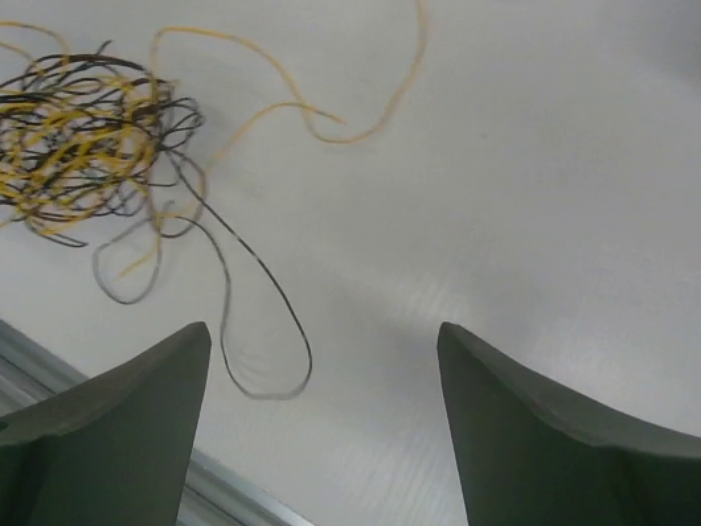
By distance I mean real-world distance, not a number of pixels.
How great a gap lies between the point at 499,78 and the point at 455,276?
121mm

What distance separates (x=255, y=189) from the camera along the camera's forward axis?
1.137ft

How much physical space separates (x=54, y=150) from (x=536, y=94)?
27.8 cm

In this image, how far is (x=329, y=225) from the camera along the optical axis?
33.1cm

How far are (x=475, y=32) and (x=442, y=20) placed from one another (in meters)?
0.02

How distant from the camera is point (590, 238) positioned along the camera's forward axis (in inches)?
11.45

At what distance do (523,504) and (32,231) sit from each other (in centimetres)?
42.0

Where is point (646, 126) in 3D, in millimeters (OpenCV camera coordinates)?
(161, -74, 290)

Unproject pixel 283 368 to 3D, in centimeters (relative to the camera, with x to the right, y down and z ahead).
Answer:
(-4.3, 6.8, 32.9)

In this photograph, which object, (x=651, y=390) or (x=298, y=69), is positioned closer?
(x=651, y=390)

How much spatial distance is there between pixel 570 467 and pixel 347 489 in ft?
0.88

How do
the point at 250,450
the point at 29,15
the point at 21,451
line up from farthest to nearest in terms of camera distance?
the point at 29,15, the point at 250,450, the point at 21,451

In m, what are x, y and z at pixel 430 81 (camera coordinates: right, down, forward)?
(0.049, -0.112, 0.324)

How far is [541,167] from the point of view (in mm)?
302

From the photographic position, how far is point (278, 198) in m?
0.34

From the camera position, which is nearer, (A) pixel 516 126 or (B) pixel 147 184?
(A) pixel 516 126

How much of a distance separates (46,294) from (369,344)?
25.8 cm

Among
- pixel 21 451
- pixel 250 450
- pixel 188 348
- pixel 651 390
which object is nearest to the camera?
pixel 21 451

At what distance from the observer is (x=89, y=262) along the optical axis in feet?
1.24

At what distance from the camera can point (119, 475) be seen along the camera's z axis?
8.5 cm

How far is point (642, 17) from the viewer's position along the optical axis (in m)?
0.30

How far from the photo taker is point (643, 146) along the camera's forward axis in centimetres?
28.9
